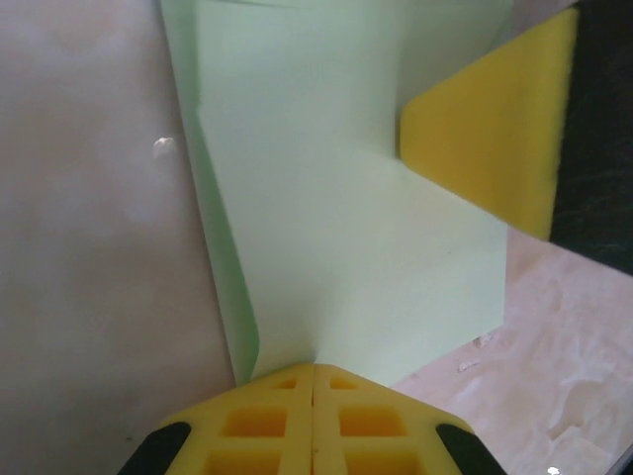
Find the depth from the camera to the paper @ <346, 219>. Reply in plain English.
In this image, the depth of the paper @ <346, 219> is roughly 9.1 centimetres.

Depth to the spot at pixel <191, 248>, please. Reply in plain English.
Relative to the camera, the spot at pixel <191, 248> sits at a depth of 7.3 centimetres.

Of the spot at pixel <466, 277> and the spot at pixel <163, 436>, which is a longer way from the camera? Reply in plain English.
Between the spot at pixel <466, 277> and the spot at pixel <163, 436>, the greater distance from the camera belongs to the spot at pixel <466, 277>.

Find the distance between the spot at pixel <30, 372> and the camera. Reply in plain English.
In camera coordinates, the spot at pixel <30, 372> has a depth of 6.3 centimetres.

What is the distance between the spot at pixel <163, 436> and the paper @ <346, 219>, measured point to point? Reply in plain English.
The actual distance between the spot at pixel <163, 436> and the paper @ <346, 219> is close to 5.6 centimetres.

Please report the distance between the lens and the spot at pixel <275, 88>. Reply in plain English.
From the lens, the spot at pixel <275, 88> is about 7.5 centimetres away.

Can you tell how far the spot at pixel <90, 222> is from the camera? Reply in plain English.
The distance from the camera to the spot at pixel <90, 222> is 6.3 centimetres.

